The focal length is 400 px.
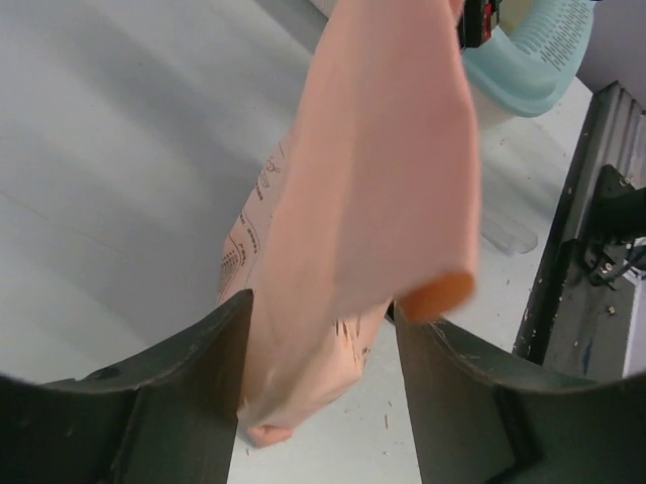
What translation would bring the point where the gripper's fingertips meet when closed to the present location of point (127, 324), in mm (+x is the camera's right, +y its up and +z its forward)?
(-143, -40, 135)

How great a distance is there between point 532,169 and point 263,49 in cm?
38.0

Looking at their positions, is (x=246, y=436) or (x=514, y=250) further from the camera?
(x=514, y=250)

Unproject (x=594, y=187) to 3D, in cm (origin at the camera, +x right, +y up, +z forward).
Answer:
(38.8, 8.4, 56.6)

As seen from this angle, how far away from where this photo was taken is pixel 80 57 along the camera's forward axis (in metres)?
0.324

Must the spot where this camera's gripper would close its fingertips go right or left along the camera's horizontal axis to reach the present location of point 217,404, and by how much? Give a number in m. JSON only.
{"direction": "left", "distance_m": 0.026}

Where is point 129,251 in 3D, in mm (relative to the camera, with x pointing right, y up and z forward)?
(-150, -5, 299)

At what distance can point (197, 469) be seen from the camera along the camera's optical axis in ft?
0.282

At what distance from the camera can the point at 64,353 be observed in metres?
0.264

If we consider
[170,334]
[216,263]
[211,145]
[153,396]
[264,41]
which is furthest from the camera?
[264,41]

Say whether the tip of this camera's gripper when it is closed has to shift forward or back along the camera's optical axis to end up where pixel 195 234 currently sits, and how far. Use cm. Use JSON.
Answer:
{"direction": "forward", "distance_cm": 17.4}

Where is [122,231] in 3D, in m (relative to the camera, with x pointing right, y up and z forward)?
(-0.156, 0.011, 0.301)

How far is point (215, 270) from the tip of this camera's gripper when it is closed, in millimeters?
194

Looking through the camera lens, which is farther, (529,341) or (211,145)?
(529,341)

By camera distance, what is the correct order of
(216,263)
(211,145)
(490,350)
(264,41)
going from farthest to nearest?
(264,41) → (211,145) → (216,263) → (490,350)

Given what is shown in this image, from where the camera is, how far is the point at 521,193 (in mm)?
508

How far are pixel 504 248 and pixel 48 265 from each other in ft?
1.474

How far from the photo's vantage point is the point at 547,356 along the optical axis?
44.1 centimetres

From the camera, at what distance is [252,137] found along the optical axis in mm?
370

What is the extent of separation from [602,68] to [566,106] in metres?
0.167

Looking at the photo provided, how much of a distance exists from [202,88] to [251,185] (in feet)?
0.336

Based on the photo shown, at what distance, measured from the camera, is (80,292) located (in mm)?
278

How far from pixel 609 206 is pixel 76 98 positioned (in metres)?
0.637

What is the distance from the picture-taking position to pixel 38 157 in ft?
0.953

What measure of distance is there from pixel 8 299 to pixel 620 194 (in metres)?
0.735

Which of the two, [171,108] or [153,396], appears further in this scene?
[171,108]

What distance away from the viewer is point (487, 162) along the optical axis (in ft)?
1.632
